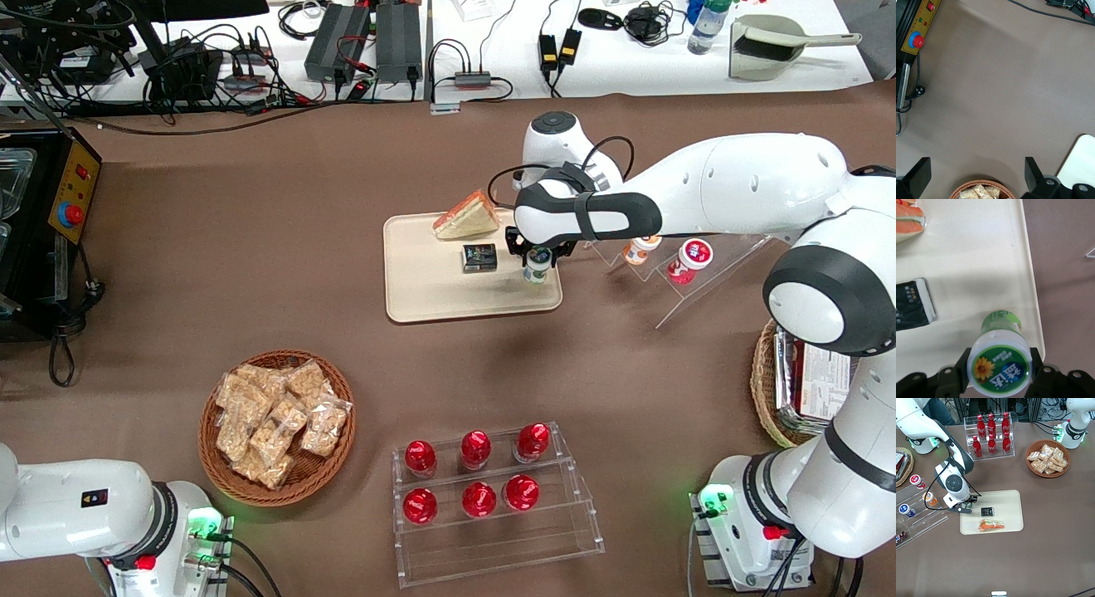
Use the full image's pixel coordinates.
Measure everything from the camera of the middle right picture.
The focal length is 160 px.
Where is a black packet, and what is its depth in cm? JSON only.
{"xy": [902, 308], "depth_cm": 17.5}
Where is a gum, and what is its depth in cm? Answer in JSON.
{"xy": [999, 365], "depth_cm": 12.7}
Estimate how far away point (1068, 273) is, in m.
0.211
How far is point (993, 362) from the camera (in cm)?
12.6
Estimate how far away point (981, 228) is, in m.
0.187
